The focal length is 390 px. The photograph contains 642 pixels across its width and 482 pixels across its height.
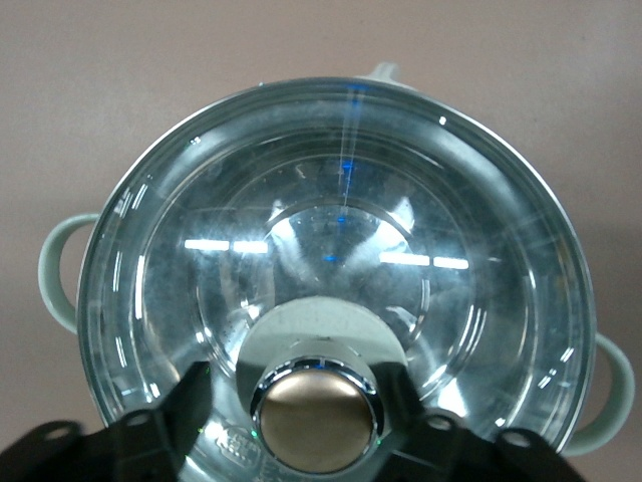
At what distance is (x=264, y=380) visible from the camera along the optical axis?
0.128 metres

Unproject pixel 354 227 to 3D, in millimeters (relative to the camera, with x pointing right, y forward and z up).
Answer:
(15, 187, 9)

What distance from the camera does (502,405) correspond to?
0.184 m

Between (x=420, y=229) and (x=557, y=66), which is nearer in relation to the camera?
(x=420, y=229)

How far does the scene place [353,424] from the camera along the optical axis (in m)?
0.125

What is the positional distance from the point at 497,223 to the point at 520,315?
44 millimetres

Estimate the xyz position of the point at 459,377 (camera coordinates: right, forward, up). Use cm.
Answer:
(6.8, 19.4, -6.6)

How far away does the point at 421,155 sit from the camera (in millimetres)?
174

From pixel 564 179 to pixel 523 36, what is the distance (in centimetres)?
10.7

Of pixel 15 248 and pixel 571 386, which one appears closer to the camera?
pixel 571 386

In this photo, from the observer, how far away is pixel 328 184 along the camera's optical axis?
0.186m

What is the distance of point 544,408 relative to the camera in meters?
0.175

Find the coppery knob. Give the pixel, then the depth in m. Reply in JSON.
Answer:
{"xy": [316, 419], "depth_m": 0.126}

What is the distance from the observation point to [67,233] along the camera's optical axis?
200 millimetres

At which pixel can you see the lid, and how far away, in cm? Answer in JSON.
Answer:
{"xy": [331, 241], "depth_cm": 18.9}

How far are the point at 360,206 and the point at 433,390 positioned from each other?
100mm

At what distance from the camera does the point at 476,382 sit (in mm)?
190

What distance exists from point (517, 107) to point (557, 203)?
155 millimetres

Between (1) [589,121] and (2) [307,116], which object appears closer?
(2) [307,116]
